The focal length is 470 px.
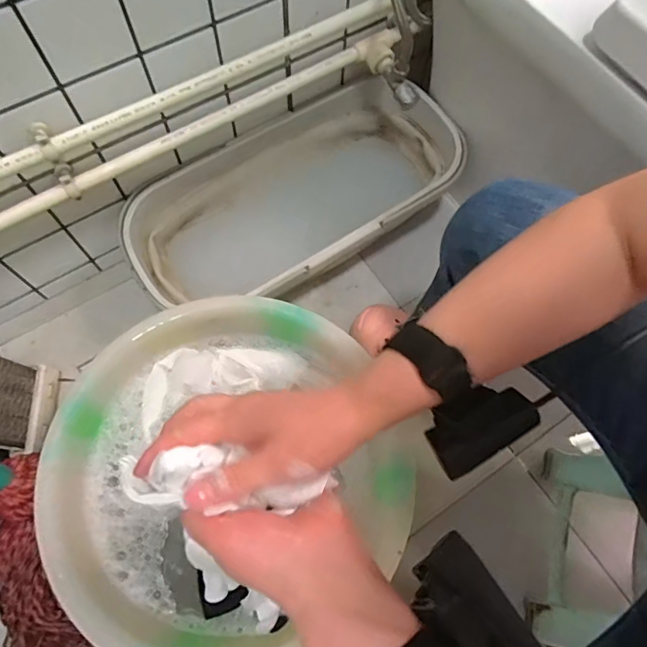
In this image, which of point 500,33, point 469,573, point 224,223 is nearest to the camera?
point 469,573

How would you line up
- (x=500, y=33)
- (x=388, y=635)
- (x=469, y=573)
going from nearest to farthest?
(x=388, y=635) < (x=469, y=573) < (x=500, y=33)

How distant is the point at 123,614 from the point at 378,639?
0.409 metres

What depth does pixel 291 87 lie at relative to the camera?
0.681 m

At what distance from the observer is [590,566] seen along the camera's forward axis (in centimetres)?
66.6

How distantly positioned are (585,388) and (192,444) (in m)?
0.309

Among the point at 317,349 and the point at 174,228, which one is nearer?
the point at 317,349

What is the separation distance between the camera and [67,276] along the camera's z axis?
2.559 ft

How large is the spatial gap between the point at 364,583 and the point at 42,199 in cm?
59.2

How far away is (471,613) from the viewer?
244 mm

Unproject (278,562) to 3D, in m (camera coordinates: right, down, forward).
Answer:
(-0.024, 0.131, 0.261)

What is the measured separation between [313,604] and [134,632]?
37.5cm

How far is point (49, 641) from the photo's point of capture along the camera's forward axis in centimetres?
58.7

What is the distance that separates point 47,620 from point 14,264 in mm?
477

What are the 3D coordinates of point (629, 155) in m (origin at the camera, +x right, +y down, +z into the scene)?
(0.329, -0.181, 0.510)

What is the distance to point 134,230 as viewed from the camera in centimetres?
71.5

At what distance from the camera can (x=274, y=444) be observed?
0.893 ft

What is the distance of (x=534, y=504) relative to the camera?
2.333 ft

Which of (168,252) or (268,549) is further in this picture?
(168,252)

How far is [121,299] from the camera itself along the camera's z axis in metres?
0.827

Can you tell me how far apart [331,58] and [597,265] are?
22.35 inches

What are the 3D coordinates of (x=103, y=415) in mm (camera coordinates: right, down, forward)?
(-282, 118, 608)

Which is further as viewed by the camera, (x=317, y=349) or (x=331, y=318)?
(x=331, y=318)
